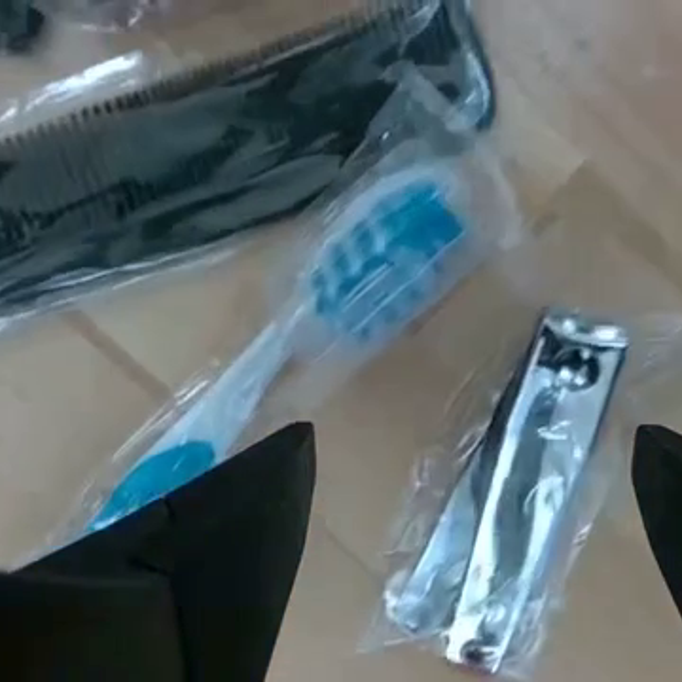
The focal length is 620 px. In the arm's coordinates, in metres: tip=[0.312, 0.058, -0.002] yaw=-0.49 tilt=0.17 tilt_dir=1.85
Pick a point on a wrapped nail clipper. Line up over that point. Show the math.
Wrapped nail clipper: pixel (512, 502)
Going straight down, the gripper lands at: (477, 426)
Offset right in the picture ≈ 0.007 m
Offset up in the picture ≈ -0.015 m
Picture right, in the arm's axes = (cos(yaw), sin(yaw)) = (cos(-0.49), sin(-0.49)) = (0.882, -0.471)
Picture up, in the arm's axes = (-sin(yaw), cos(yaw)) = (0.471, 0.882)
Move = offset right × picture right + offset up × picture up = 0.007 × (0.882, -0.471) + (-0.015) × (0.471, 0.882) = (-0.001, -0.017) m
Goal = tip + move = (0.312, 0.058) + (-0.001, -0.017) = (0.311, 0.041) m
Length of the move = √((-0.001)² + (-0.017)²) = 0.017 m
Lined up to begin with (within 0.02 m)? 0.017 < 0.02, so yes
